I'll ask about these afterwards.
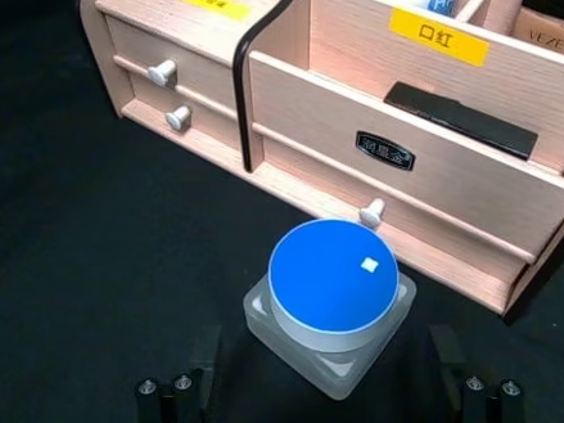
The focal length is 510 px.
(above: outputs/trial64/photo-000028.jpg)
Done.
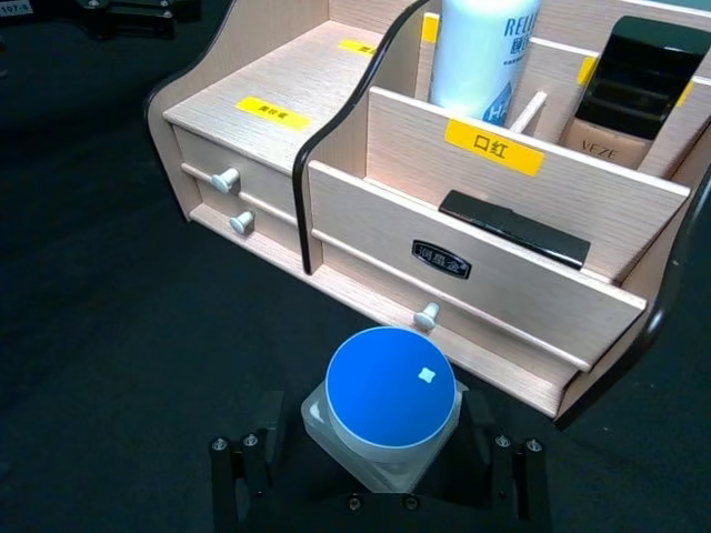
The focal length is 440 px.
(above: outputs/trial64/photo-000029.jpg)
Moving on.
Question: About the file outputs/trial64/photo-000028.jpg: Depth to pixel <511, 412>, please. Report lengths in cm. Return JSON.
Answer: {"answer_cm": 13.0}

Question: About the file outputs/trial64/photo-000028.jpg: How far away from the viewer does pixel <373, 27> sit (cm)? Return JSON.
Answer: {"answer_cm": 25.4}

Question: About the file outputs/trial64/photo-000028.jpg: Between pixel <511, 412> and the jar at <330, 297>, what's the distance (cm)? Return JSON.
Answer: {"answer_cm": 8.5}

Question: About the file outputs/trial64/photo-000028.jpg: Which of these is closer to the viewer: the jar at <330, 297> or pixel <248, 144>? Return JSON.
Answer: {"answer": "jar at <330, 297>"}

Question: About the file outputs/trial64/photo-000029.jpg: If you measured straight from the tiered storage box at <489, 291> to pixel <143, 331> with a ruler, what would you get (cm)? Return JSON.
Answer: {"answer_cm": 19.6}

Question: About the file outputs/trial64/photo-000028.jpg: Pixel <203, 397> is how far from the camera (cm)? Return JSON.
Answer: {"answer_cm": 13.8}

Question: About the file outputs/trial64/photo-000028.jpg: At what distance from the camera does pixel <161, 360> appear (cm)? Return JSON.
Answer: {"answer_cm": 24.4}

